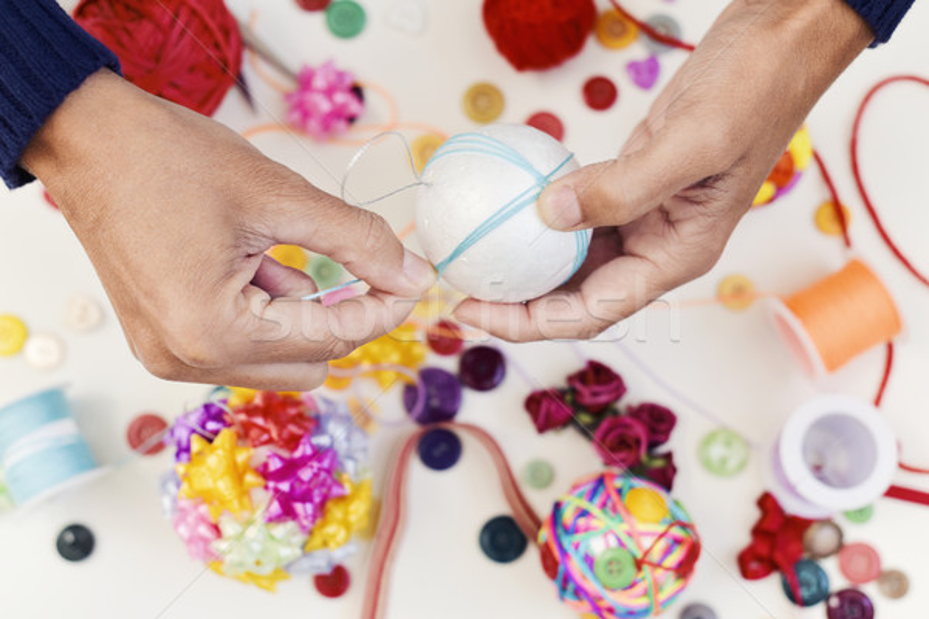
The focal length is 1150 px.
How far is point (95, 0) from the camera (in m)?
0.519
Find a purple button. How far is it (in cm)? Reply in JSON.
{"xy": [434, 396], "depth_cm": 53.7}
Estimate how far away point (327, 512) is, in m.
0.493
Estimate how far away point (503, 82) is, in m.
0.562
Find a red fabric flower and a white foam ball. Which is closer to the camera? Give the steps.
Red fabric flower: at (596, 387), depth ≈ 52.4 cm
White foam ball: at (479, 200), depth ≈ 42.4 cm
Depths: 42.4 < 52.4
Closer to the camera: white foam ball
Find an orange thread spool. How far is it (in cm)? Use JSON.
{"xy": [838, 319], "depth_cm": 52.2}
